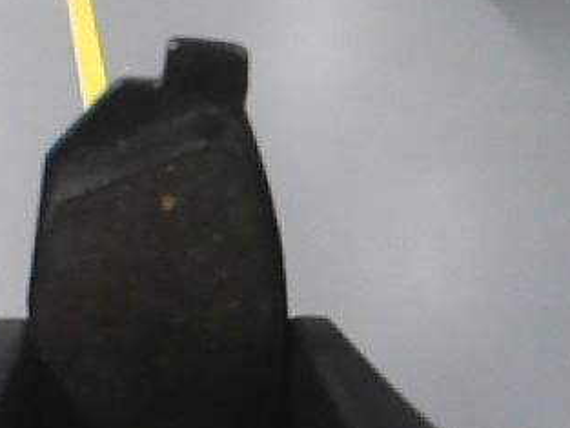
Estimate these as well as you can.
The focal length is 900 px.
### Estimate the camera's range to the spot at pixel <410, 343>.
Estimated at 56.7 in.

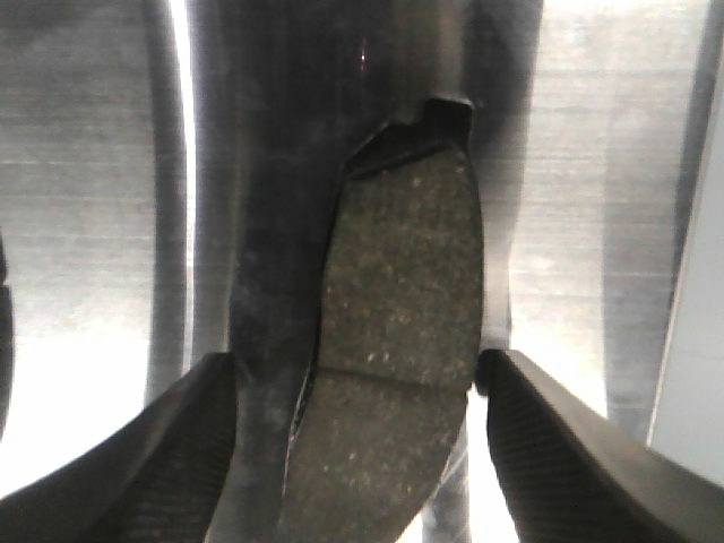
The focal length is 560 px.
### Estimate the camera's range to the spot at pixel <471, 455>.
Estimated at 5.6 in.

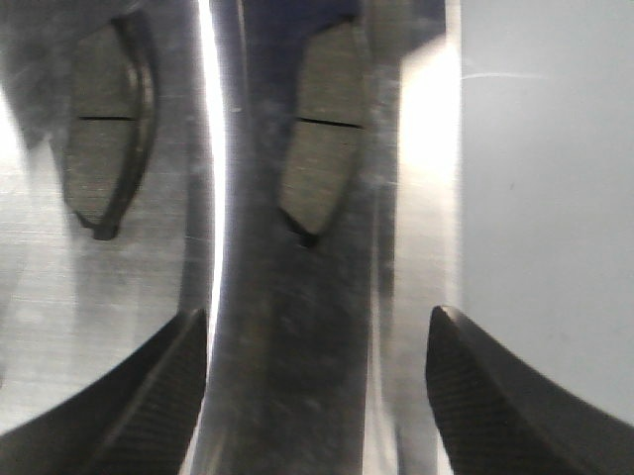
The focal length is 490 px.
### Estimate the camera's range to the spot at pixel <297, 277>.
Estimated at 9.6 in.

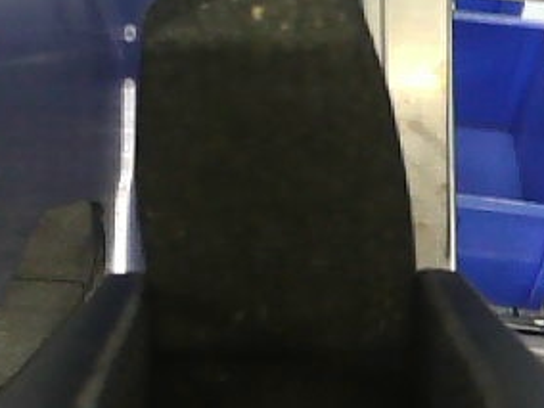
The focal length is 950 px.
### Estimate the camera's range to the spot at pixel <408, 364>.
Estimated at 4.7 in.

